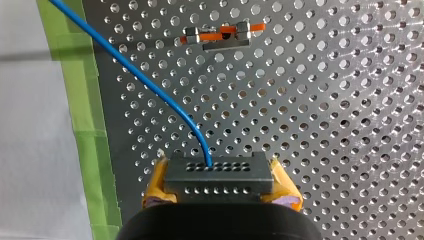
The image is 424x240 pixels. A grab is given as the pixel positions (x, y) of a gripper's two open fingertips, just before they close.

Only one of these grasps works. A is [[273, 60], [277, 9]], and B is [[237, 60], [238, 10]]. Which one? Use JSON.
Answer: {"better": "B", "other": "misses"}

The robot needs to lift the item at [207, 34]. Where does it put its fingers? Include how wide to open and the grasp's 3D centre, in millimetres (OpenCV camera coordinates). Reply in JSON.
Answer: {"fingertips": [[220, 14], [224, 60]], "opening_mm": 43, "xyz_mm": [9, -89, 296]}

